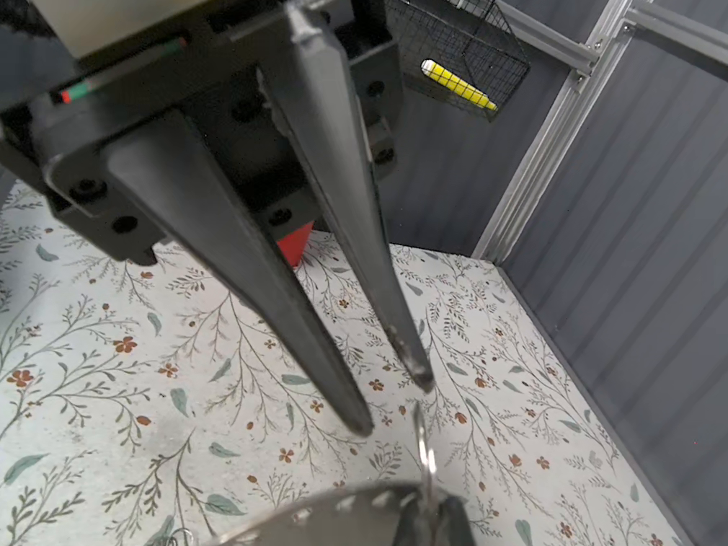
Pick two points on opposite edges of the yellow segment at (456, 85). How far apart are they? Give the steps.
True span ≈ 11.0 cm
Edge pixels: (422, 63), (495, 110)
Span in the image = √((495 - 422)² + (110 - 63)²) = 87 px
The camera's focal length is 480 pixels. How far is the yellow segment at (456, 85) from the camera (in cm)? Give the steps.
Depth = focal length · true span / span in the image = 480 · 11.0 / 87 = 60.7 cm
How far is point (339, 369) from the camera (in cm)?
10.7
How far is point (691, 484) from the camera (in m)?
0.611
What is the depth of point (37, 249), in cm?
49.1
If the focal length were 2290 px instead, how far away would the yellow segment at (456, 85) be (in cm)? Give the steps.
Depth = focal length · true span / span in the image = 2290 · 11.0 / 87 = 289.5 cm
